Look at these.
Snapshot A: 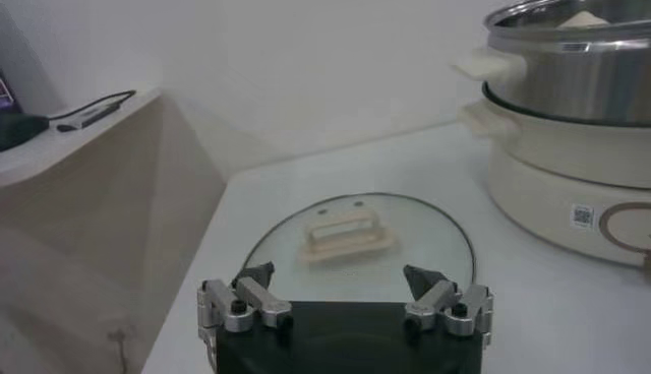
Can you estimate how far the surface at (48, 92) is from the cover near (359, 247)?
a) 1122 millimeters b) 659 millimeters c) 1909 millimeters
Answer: b
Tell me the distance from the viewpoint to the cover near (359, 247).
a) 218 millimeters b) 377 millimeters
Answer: b
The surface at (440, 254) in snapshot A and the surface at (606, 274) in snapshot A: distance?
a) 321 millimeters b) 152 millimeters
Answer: b
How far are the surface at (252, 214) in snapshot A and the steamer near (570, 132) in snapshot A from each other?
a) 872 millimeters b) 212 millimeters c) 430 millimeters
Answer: c
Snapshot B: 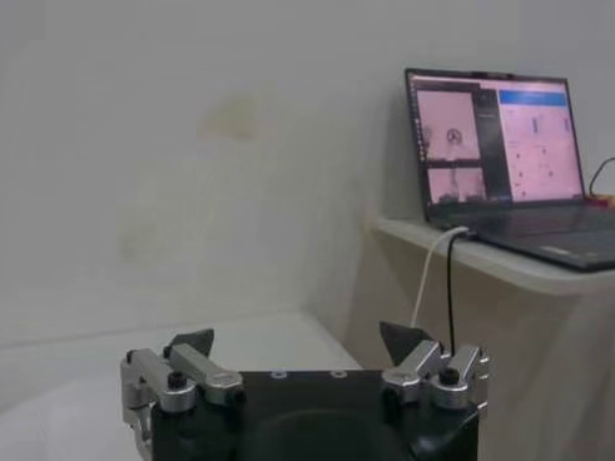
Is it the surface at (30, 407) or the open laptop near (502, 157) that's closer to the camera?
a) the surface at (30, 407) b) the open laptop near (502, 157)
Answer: a
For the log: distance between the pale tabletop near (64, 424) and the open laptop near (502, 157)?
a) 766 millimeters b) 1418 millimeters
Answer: a
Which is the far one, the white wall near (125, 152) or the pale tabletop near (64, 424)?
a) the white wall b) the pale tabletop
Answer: a
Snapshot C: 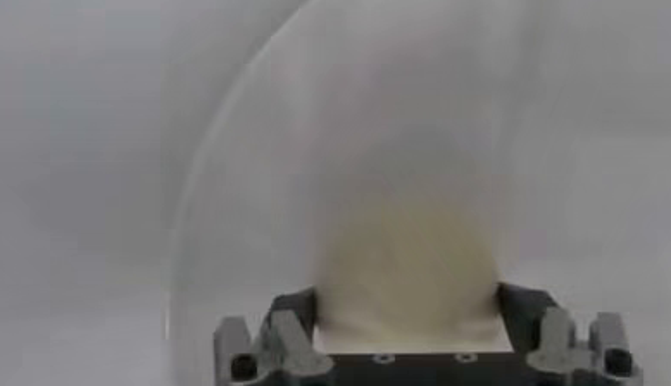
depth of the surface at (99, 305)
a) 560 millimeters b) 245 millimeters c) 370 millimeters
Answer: b
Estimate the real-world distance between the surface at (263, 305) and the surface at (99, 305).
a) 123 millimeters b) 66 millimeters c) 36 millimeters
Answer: b
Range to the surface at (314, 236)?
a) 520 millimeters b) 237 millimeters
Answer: b
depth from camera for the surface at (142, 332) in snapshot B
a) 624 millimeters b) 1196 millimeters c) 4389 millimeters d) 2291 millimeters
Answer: a
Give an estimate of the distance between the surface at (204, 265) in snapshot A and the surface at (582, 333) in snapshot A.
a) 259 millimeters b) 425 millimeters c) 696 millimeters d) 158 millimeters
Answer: b
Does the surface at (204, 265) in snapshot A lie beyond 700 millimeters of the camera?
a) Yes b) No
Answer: b
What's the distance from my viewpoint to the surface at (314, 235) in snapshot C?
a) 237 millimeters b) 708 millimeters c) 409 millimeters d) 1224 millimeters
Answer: a
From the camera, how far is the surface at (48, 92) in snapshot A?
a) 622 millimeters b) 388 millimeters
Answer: a
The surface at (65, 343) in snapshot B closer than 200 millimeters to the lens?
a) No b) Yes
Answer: a
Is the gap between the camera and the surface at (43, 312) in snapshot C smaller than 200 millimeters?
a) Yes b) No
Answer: b
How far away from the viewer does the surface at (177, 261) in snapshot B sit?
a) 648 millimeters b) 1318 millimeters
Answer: a
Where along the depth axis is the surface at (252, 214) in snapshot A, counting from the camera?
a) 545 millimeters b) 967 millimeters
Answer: a
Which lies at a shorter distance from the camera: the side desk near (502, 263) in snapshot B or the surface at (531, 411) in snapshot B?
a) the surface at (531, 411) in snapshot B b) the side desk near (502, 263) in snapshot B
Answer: b
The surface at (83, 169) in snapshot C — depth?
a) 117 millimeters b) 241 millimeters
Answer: b
